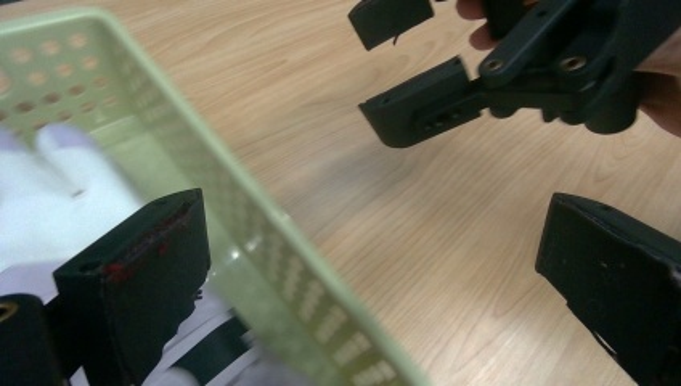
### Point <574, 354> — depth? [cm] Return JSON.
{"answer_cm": 23.4}

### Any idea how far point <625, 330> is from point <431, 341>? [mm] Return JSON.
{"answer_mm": 170}

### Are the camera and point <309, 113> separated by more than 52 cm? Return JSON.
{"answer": false}

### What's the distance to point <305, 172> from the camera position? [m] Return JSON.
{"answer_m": 0.274}

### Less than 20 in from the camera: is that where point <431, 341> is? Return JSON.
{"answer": true}

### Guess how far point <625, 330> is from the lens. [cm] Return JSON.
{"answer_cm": 6.7}

